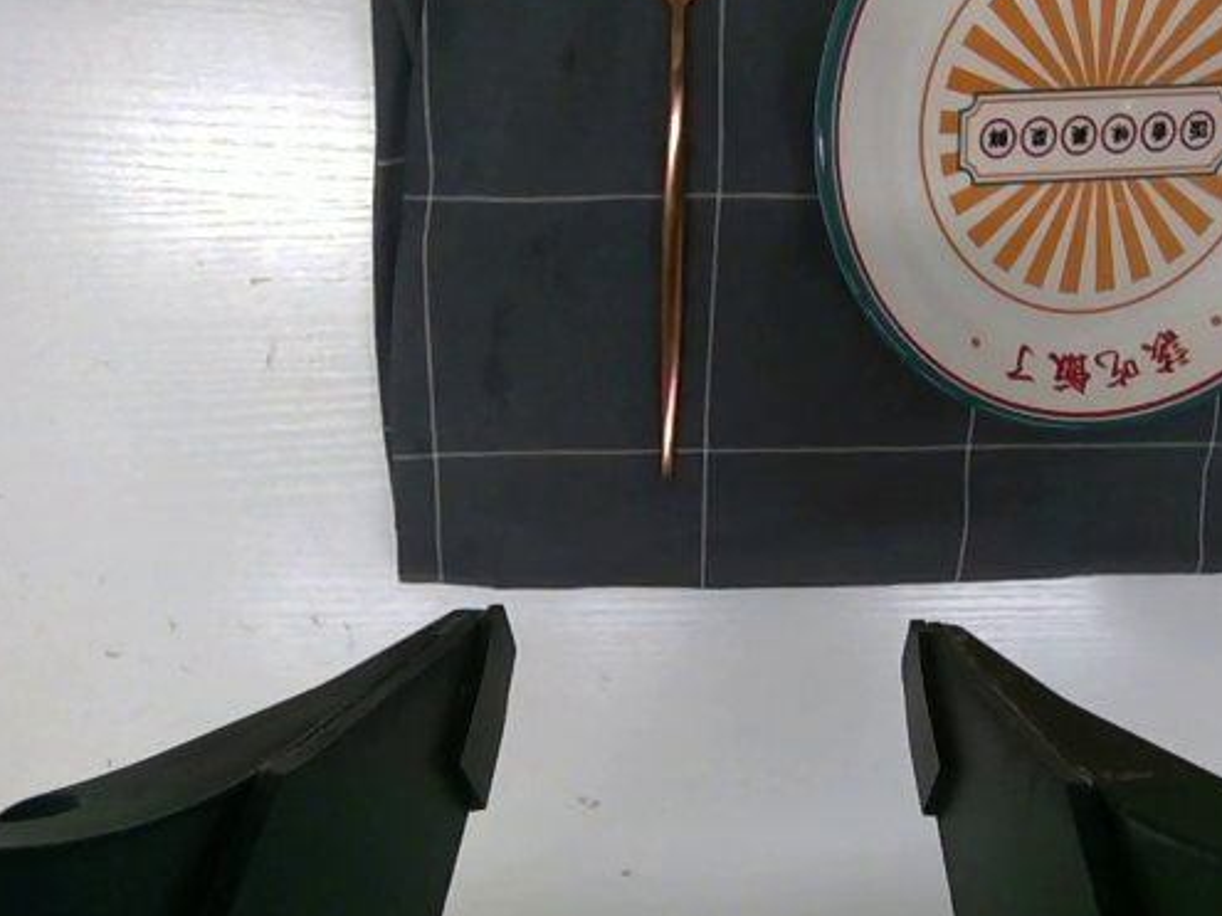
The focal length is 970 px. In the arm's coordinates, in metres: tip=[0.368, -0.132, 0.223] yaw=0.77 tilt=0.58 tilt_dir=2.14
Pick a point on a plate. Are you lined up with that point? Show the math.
Plate: at (1104, 144)
Where the gripper would land: (653, 394)
Gap right in the picture ≈ 0.154 m
Gap up in the picture ≈ 0.086 m
Picture right, in the arm's axes = (cos(yaw), sin(yaw)) = (cos(0.77), sin(0.77)) = (0.718, 0.696)
Picture up, in the arm's axes = (-sin(yaw), cos(yaw)) = (-0.696, 0.718)
Move = gap right × picture right + gap up × picture up = 0.154 × (0.718, 0.696) + 0.086 × (-0.696, 0.718) = (0.051, 0.169) m
New position = tip + move = (0.368, -0.132) + (0.051, 0.169) = (0.419, 0.037) m
Length of the move = √(0.051² + 0.169²) = 0.177 m
Lined up (within 0.02 m)? 0.177 ≥ 0.02, so no
